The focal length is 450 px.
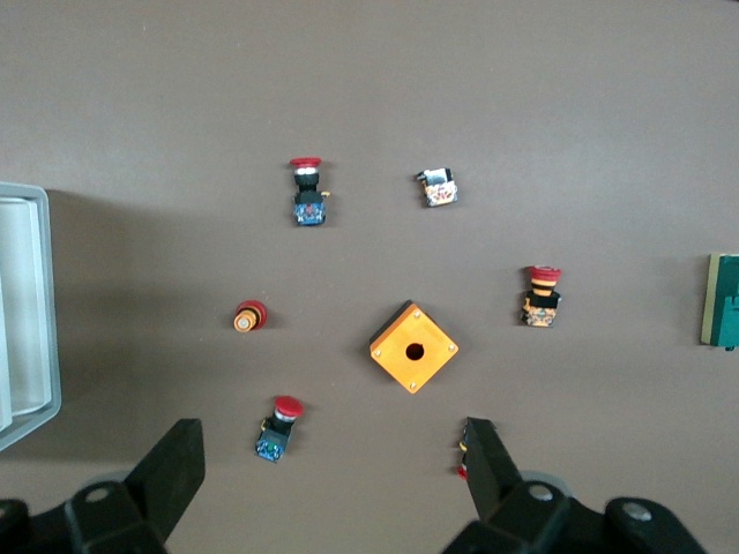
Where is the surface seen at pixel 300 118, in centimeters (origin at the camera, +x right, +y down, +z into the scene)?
(-8.7, -19.7, 53.8)

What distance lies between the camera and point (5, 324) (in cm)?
50.3

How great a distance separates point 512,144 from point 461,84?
3.79 inches

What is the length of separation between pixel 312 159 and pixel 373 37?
0.165 meters

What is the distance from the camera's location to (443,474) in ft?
2.011

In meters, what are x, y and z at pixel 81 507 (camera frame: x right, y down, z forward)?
(-0.065, 0.051, 0.100)

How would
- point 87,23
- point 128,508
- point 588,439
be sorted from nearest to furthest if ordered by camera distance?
point 128,508 < point 87,23 < point 588,439

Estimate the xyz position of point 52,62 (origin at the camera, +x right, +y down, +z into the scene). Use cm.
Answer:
(-37.3, -25.5, 51.7)

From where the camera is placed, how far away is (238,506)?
0.605 m

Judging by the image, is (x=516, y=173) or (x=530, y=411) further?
(x=530, y=411)

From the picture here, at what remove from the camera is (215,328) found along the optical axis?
1.867 ft

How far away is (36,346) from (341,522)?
45.0 cm

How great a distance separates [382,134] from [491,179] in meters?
0.146

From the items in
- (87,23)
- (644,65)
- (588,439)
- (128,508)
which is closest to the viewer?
(128,508)

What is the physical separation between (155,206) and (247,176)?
0.391 feet

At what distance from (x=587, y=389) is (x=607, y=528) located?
0.568 metres

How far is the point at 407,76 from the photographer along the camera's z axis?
0.537 m

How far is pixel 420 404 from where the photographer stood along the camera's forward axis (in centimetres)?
59.7

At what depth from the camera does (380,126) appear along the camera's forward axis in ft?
1.782

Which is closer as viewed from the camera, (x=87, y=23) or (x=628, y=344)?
(x=87, y=23)

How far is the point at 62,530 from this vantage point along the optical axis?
0.323 feet

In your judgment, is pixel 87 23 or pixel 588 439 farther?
pixel 588 439

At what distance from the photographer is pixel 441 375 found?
59.2cm
